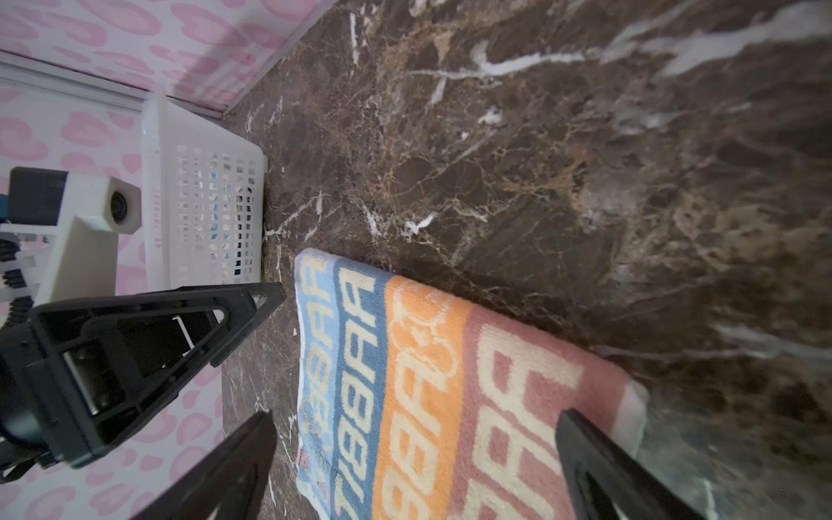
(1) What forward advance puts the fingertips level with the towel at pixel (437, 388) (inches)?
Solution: 2.1 inches
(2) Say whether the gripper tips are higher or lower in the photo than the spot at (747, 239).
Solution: lower
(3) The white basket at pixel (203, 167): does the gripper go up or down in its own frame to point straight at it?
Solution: up
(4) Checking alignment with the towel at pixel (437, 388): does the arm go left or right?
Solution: right
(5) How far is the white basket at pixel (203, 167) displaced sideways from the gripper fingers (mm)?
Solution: 214 millimeters to the left
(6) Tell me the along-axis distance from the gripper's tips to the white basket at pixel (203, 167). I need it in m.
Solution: 0.251 meters
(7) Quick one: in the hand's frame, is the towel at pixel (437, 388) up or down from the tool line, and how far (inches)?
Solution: 1.8 inches down
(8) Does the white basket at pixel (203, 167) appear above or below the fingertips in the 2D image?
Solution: above
